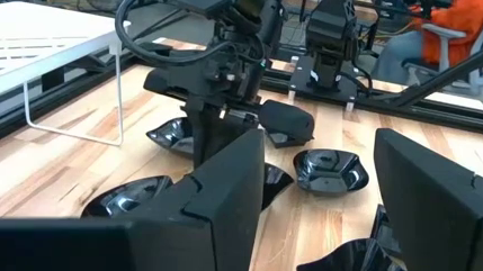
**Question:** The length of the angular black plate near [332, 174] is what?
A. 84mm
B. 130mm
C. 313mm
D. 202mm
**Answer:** A

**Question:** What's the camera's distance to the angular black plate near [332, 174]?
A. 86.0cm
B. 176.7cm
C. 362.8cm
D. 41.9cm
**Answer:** D

